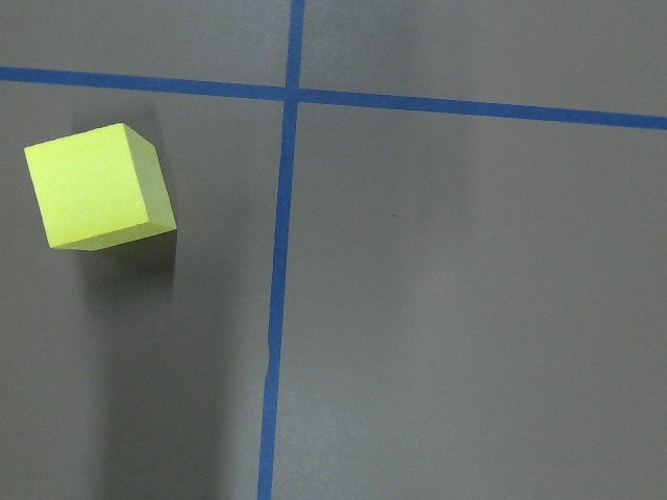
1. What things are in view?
A yellow-green block and blue lines on a grey surface are in view.
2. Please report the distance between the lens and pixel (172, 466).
0.339 meters from the camera.
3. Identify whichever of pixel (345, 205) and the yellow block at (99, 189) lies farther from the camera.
Looks like pixel (345, 205).
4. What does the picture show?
The picture shows a yellow-green block on a grey surface marked with crossing blue lines.
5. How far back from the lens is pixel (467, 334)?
Maybe 0.352 meters.
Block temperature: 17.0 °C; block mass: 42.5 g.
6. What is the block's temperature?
The block's temperature is 17.0 °C.
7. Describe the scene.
A bright yellow-green block sits on a plain grey surface, toward the upper left of the view. Two thin blue lines cross on the surface, one running roughly vertically and the other roughly horizontally. The rest of the surface is mostly empty, with soft shadows on it.
